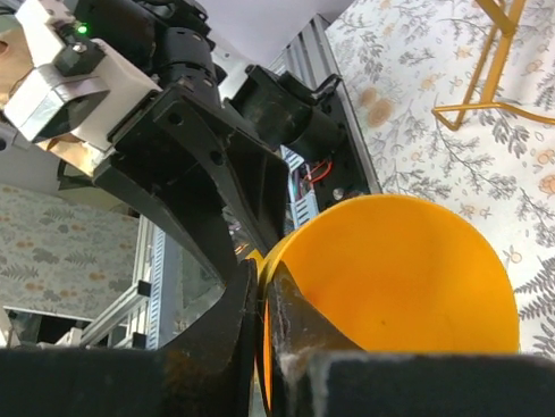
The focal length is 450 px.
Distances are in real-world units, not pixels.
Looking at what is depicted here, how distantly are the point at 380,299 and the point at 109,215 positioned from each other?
265.6 cm

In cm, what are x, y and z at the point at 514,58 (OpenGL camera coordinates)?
(23.1, 14.6, -43.5)

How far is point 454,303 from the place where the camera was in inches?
6.36

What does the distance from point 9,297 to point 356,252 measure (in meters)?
2.227

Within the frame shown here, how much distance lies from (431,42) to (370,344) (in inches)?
18.33

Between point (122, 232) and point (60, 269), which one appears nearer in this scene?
point (60, 269)

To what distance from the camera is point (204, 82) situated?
30.9 cm

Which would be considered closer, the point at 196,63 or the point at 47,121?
the point at 47,121

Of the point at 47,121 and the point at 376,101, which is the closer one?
the point at 47,121

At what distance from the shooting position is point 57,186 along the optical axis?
2524 millimetres

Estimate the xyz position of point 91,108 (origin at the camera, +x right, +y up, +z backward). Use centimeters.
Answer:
(-10.4, 5.6, -24.5)

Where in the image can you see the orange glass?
(400, 274)

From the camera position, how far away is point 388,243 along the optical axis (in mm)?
165

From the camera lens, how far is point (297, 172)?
0.628 meters

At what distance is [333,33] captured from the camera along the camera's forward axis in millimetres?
710

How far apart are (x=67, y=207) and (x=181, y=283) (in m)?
1.953

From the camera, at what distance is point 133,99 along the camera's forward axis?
0.837 feet

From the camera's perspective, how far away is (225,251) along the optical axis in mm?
304
